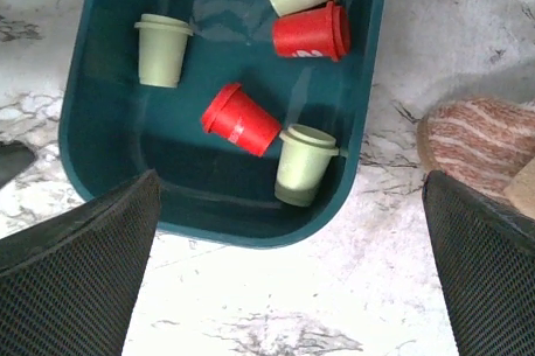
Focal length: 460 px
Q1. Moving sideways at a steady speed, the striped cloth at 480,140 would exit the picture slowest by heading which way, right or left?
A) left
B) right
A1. A)

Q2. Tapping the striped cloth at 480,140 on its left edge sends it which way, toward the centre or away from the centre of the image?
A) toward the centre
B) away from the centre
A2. B)

